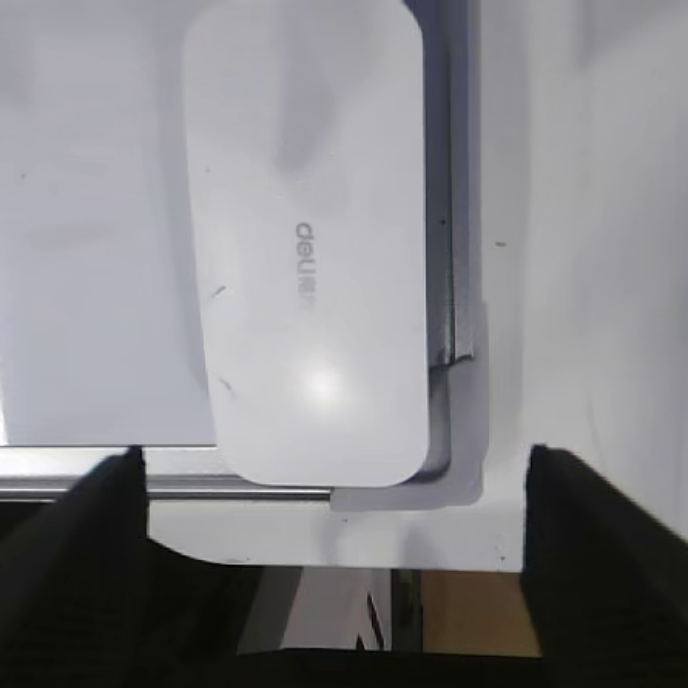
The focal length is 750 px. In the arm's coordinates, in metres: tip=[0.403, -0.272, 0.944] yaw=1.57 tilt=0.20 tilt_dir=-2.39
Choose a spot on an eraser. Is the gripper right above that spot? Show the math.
Eraser: at (309, 232)
Where the gripper would land: (366, 352)
Gap right in the image ≈ -0.015 m
Gap up in the image ≈ 0.032 m
Image right, in the arm's axes = (cos(yaw), sin(yaw)) = (cos(1.57), sin(1.57)) = (0.001, 1.000)
Image up, in the arm's axes = (-sin(yaw), cos(yaw)) = (-1.000, 0.001)
Move = gap right · image right + gap up · image up = -0.015 · (0.001, 1.000) + 0.032 · (-1.000, 0.001) = (-0.032, -0.015) m
Target = tip + move = (0.403, -0.272) + (-0.032, -0.015) = (0.371, -0.287) m
Length of the move = √((-0.032)² + (-0.015)²) = 0.035 m
Lined up (within 0.02 m)? 0.035 ≥ 0.02, so no
